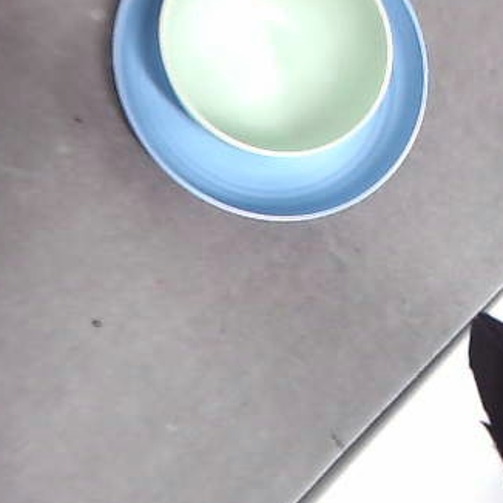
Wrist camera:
Input: In this image, should the gripper shift left or right to widen the gap between itself and the plate at 252,184?
Output: Left.
Input: is the bowl at 272,25 within 20 cm of the gripper fingertips, measured straight-line?
Output: No.
Input: Should the plate at 252,184 go down or up in the frame in order to reach the bowl at 272,25?
Output: Up.
